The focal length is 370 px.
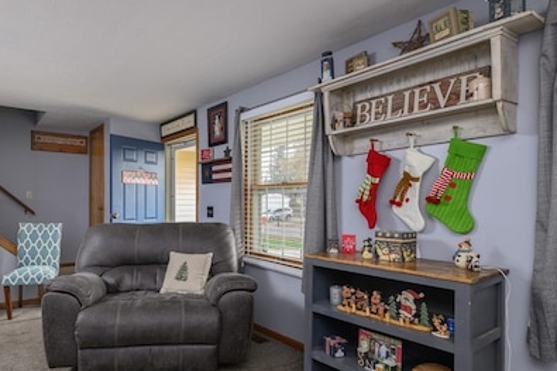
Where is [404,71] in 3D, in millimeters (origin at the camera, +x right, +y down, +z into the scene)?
(717, -676, 2433)

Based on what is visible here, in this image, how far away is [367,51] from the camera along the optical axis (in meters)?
2.68

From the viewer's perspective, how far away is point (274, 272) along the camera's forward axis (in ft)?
10.8

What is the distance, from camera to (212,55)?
277cm

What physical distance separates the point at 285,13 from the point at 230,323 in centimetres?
193

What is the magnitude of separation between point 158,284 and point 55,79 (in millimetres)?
2023

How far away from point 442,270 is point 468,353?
0.38 m

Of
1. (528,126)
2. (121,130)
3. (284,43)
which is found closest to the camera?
(528,126)

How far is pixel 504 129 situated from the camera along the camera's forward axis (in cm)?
204

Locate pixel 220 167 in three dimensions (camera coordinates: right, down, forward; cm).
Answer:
(-63, -18, 378)

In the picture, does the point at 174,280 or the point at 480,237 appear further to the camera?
the point at 174,280

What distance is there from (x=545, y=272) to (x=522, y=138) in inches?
25.1

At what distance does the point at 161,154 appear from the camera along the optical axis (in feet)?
15.8

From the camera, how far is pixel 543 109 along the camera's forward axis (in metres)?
1.91

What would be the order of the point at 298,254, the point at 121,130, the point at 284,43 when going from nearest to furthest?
the point at 284,43
the point at 298,254
the point at 121,130

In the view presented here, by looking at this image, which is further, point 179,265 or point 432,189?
point 179,265

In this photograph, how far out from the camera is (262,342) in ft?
10.1

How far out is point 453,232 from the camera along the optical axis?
223 cm

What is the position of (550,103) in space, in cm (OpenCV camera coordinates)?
(117, -35, 190)

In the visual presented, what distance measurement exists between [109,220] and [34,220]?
128cm

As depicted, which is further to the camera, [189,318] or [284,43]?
[284,43]

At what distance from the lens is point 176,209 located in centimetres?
497

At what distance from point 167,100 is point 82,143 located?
219 cm
